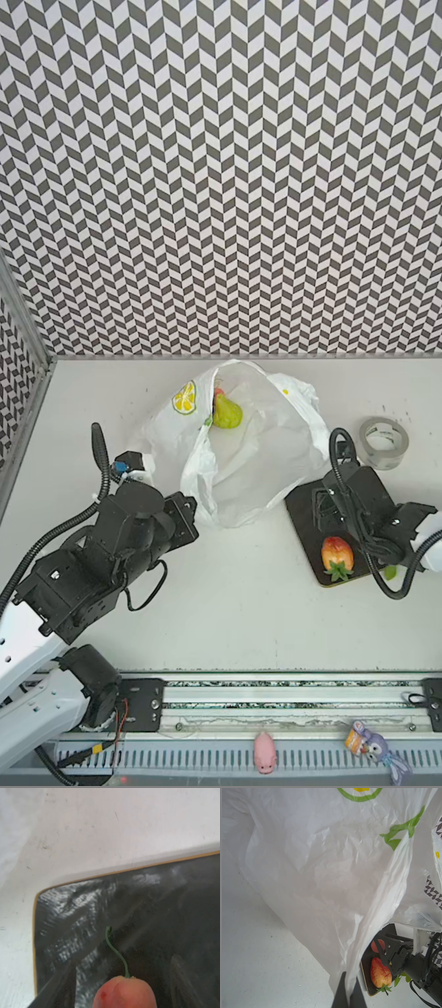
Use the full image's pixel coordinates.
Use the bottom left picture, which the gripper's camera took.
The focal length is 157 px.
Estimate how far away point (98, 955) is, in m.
0.126
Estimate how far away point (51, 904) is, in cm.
13.6
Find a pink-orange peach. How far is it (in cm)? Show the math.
Location: (124, 995)
Opposite edges: (96, 994), (154, 994)
Size in pixels = 154 - 96 = 58 px
Real size ~ 3.8 cm
Distance from the camera = focal length * real size / size in pixels = 157 * 3.8 / 58 = 10.3 cm
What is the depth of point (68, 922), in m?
0.133
